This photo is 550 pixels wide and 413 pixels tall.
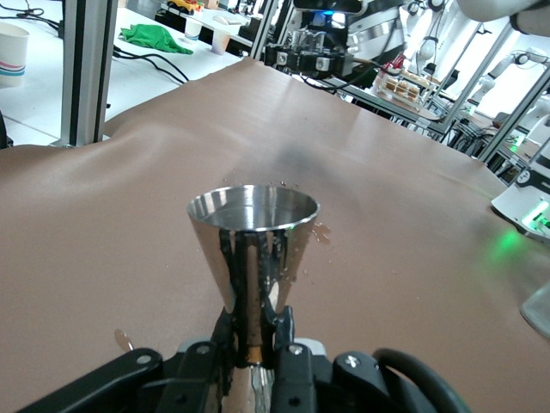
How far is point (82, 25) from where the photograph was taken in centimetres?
37.4

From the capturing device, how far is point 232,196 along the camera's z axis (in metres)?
0.141

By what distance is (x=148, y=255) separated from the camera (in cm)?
35.7

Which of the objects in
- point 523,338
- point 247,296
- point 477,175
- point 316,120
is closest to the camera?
point 247,296

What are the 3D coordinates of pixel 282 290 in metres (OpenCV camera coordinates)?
(0.002, 0.029, 0.122)

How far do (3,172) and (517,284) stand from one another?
0.835 metres

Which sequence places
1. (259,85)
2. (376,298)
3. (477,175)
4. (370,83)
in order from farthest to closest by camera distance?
(370,83) > (477,175) > (259,85) > (376,298)

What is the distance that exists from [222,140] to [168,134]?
0.110 meters

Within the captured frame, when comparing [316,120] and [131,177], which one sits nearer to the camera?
[131,177]

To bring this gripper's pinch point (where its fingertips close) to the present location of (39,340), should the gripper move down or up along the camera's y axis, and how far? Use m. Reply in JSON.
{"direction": "down", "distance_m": 0.036}

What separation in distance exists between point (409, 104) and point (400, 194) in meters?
1.723

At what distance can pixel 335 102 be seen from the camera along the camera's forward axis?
4.628 ft

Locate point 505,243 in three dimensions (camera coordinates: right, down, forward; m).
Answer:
(0.551, 0.080, 0.798)

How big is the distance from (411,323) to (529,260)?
532 millimetres

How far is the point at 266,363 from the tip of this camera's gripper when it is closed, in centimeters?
3.1

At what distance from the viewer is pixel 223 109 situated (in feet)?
2.696

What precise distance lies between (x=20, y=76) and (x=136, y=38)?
586 millimetres

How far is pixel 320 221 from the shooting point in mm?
552

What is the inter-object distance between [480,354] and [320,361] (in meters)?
0.420

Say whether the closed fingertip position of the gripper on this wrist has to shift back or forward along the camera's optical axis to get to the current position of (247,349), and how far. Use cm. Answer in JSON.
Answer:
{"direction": "back", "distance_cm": 3.2}

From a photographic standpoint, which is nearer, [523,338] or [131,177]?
[131,177]

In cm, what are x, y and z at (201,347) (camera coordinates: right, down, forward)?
(-2.7, 4.9, 11.9)

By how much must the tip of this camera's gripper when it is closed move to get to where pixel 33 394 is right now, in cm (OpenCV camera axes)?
(-15.4, 6.1, 5.8)

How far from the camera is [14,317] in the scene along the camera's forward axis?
0.256 m

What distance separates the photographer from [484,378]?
1.299 ft

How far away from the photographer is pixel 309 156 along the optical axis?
0.781 m

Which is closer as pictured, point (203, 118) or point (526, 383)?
point (526, 383)
